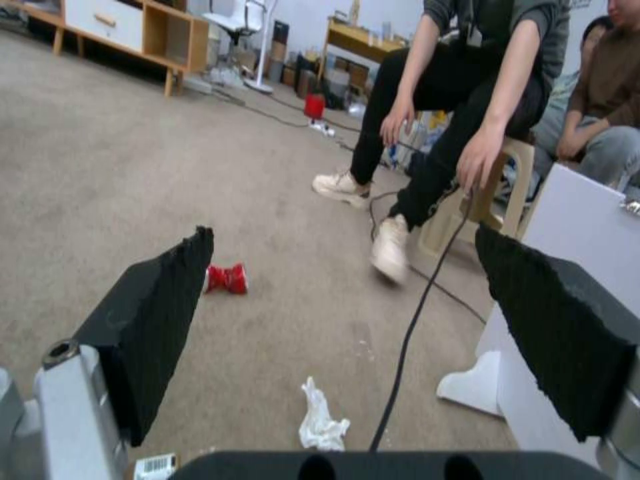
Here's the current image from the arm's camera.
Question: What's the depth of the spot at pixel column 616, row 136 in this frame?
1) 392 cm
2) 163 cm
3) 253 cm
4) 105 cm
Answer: 2

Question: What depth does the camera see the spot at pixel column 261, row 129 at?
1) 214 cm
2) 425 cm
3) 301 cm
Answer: 1

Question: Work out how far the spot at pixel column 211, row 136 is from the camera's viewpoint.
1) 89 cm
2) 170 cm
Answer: 2

